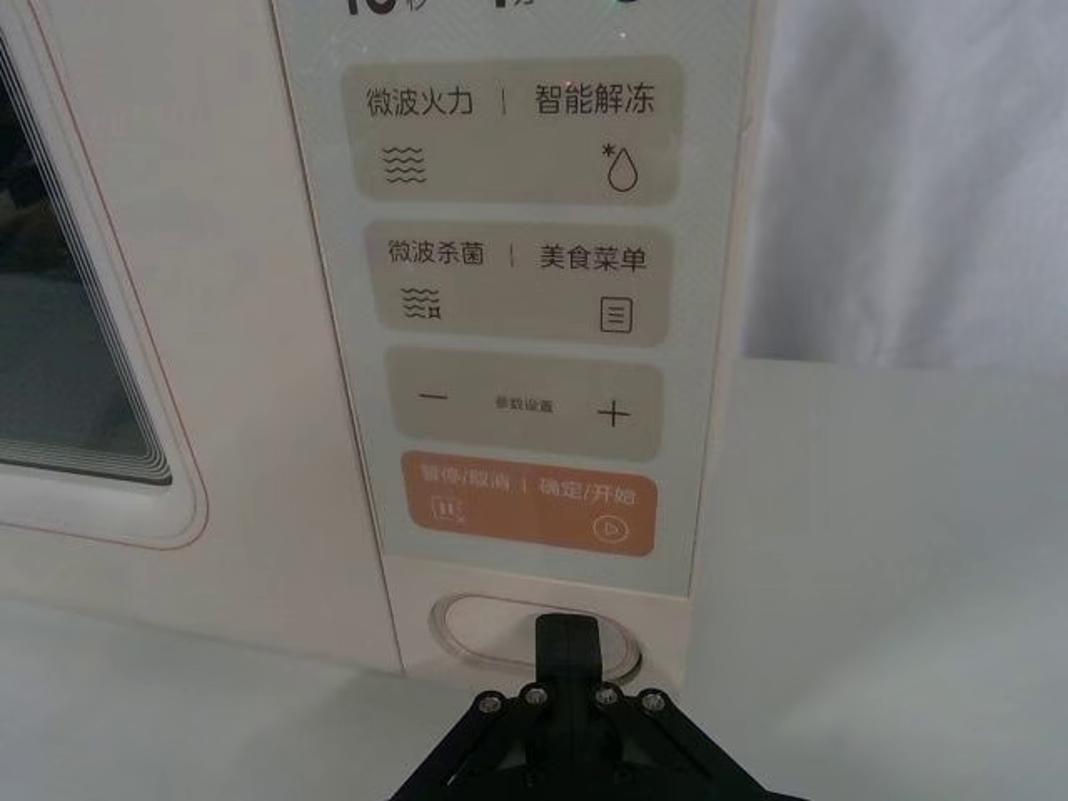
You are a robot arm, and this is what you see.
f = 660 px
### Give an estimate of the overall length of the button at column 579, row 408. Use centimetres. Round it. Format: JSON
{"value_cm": 6}

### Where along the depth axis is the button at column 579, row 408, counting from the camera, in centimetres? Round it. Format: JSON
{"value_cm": 13}

